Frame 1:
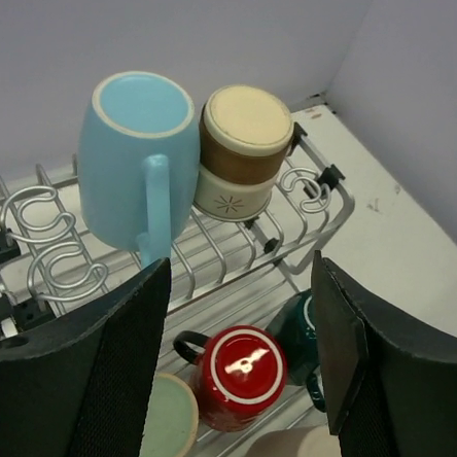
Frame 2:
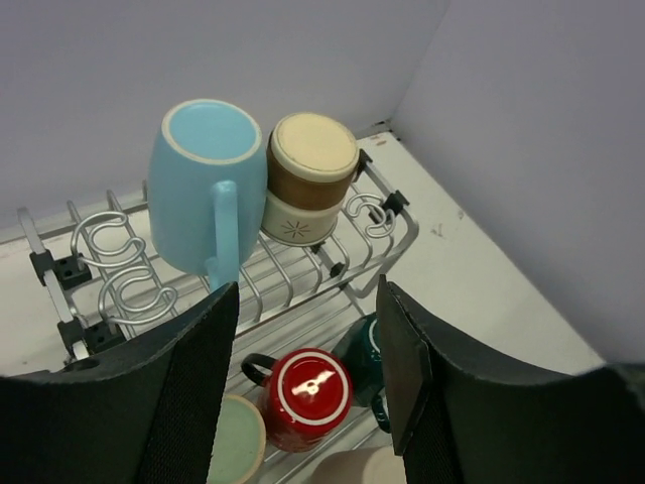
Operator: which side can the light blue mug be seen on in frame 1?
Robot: left
